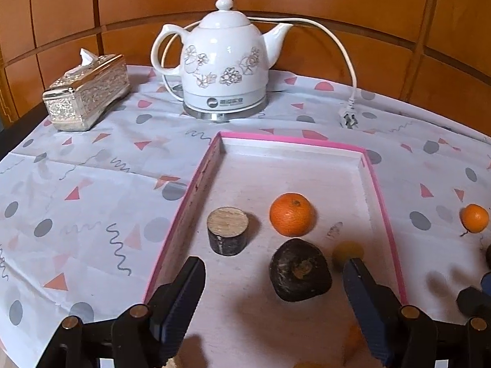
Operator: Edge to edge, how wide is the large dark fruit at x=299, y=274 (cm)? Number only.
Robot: 4.4
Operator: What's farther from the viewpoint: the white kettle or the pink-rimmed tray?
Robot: white kettle
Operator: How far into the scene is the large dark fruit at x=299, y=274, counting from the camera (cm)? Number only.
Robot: 17.8
